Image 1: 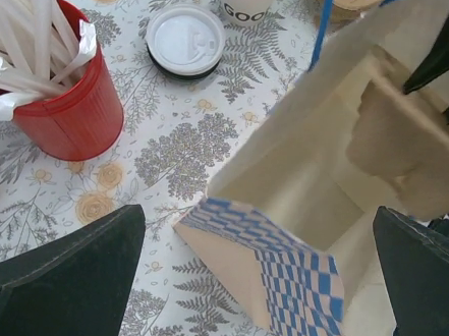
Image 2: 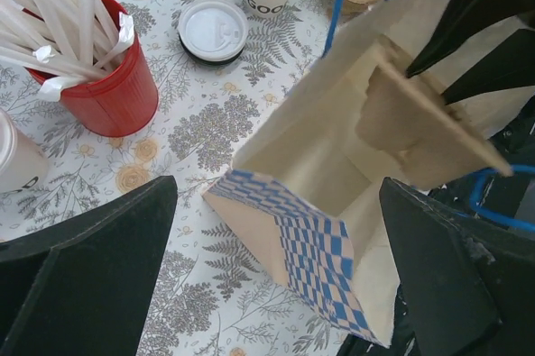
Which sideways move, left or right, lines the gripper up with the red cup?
Left
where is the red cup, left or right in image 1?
Left
